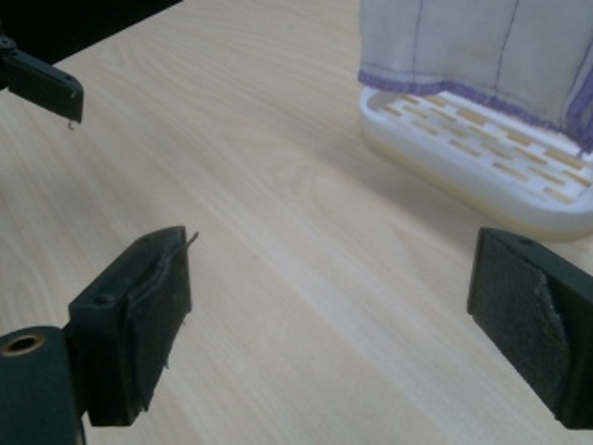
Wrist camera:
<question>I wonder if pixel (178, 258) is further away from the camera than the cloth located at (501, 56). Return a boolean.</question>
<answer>false</answer>
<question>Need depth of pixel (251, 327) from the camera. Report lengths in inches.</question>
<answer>8.5 in</answer>
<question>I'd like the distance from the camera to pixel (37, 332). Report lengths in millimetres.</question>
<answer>64 mm</answer>
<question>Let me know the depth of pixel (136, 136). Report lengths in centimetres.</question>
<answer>34.5 cm</answer>
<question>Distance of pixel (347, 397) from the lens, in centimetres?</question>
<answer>18.6 cm</answer>
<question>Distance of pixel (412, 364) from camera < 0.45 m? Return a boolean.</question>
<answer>true</answer>
